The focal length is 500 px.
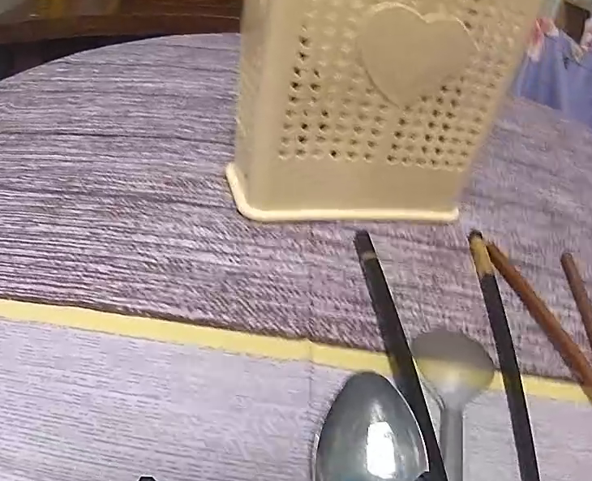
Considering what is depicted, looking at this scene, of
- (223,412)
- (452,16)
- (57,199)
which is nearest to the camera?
(223,412)

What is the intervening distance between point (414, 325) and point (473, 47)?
0.137 metres

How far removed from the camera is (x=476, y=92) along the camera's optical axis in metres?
0.238

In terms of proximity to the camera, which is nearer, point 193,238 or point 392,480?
point 392,480

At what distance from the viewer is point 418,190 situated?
27.2 centimetres

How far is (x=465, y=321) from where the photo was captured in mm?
218

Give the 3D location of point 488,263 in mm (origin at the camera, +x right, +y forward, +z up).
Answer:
(103, 255, -9)

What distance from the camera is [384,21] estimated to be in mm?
202

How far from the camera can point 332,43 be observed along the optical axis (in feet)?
0.671

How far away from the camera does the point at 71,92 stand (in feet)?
1.246

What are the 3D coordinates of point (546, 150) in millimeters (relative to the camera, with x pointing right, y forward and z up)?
(247, 450, 101)

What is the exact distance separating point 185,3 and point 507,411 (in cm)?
80.1

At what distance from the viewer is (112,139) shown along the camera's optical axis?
1.024ft

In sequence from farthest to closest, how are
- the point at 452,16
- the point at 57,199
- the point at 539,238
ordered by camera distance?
the point at 539,238 → the point at 57,199 → the point at 452,16

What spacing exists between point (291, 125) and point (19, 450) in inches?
6.91

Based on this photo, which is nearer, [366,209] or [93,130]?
[366,209]

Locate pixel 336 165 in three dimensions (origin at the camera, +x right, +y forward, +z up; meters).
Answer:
(0.020, 0.249, 0.038)

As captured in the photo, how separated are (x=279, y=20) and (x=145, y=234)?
0.117 metres

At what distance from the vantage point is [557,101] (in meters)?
0.777

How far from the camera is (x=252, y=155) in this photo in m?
0.240

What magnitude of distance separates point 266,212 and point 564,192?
270 millimetres

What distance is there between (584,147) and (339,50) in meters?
0.422

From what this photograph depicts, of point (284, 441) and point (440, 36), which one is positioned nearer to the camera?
point (284, 441)
